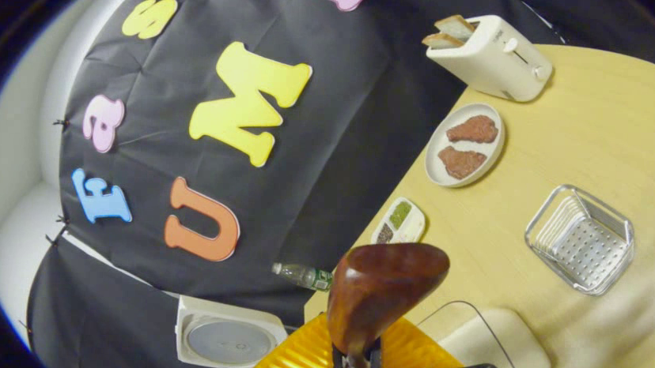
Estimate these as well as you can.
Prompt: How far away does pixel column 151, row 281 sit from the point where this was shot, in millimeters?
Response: 767 mm

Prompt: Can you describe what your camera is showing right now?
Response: I see a light wooden table with a white toaster holding bread, a plate of browned meat, a small sectioned dish and a metal basket. Beside it is a black cloth backdrop with colourful letters on it, and a glossy dark brown object is close to my orange gripper.

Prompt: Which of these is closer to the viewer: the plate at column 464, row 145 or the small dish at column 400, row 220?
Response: The plate

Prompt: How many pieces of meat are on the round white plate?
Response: Two pieces.

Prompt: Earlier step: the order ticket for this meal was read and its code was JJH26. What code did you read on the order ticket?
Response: JJH26

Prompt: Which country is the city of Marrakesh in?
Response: Marrakesh is in Morocco.

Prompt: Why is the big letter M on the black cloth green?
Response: The big letter M is actually yellow, not green.

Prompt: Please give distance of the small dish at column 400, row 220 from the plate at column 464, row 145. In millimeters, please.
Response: 240 mm

